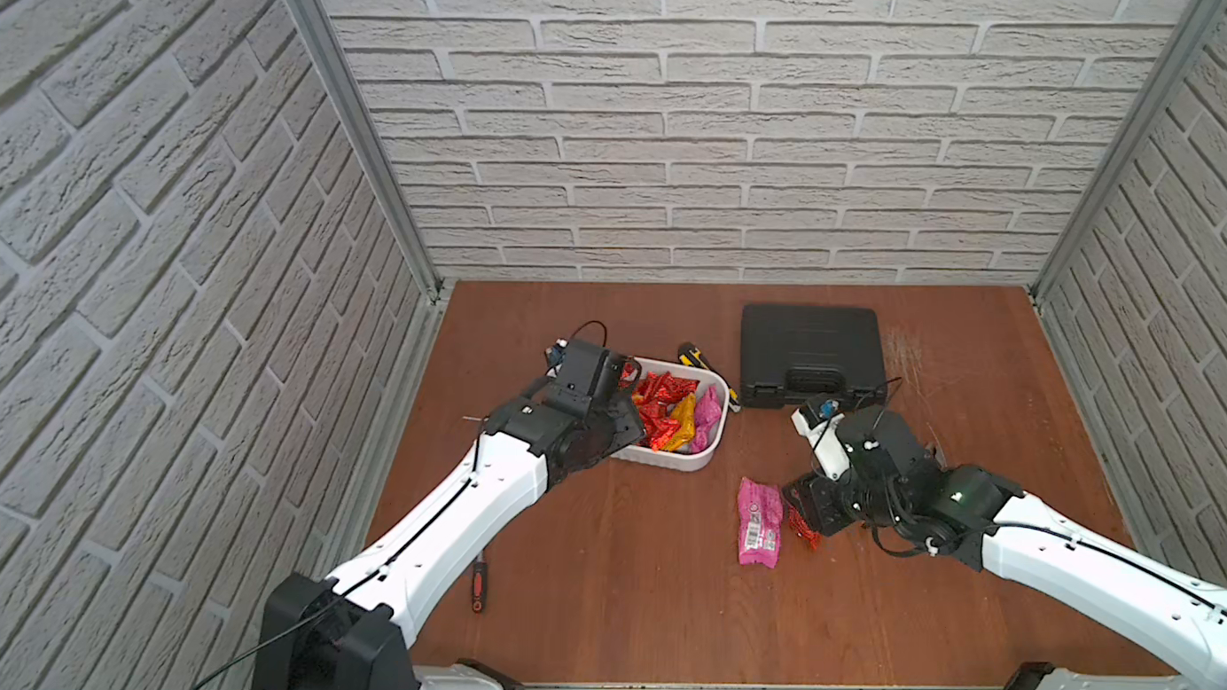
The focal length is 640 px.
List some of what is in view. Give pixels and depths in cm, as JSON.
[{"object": "black plastic tool case", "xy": [791, 354], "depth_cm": 107.6}]
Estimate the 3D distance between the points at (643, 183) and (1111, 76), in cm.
72.7
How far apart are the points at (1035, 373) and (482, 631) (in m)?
0.959
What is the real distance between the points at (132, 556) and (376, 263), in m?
0.578
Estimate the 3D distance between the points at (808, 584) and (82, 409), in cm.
80.6
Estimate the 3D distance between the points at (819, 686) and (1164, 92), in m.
0.956
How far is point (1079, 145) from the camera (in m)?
1.043
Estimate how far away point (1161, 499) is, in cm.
95.2
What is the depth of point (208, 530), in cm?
71.4
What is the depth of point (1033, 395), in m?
1.083
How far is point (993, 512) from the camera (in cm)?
55.2
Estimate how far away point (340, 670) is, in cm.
40.3
